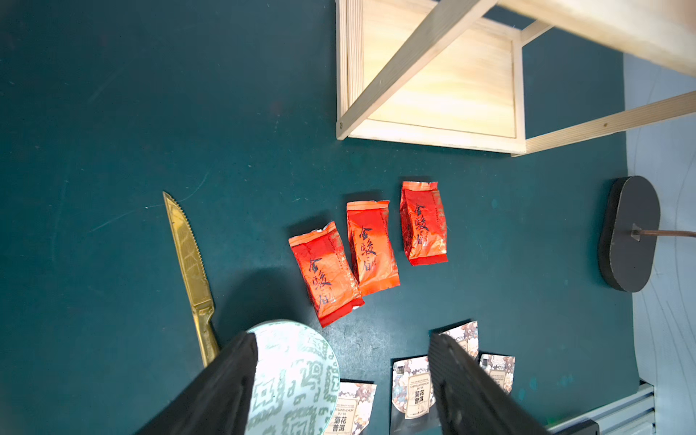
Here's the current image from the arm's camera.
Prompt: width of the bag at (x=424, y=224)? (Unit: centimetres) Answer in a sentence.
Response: The bag at (x=424, y=224) has a width of 5.6 centimetres.

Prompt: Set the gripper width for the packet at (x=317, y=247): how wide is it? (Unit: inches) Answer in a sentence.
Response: The width across the packet at (x=317, y=247) works out to 1.9 inches.

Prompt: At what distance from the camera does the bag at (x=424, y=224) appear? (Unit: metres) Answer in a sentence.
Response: In camera coordinates, the bag at (x=424, y=224) has a depth of 0.306 metres.

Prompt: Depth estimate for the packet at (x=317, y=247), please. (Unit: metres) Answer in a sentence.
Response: In camera coordinates, the packet at (x=317, y=247) has a depth of 0.265 metres.

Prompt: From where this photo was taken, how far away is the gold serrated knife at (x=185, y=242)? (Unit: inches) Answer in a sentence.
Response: The gold serrated knife at (x=185, y=242) sits 9.4 inches from the camera.

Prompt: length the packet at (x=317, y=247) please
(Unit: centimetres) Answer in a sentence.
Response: The longest measurement of the packet at (x=317, y=247) is around 9.4 centimetres.

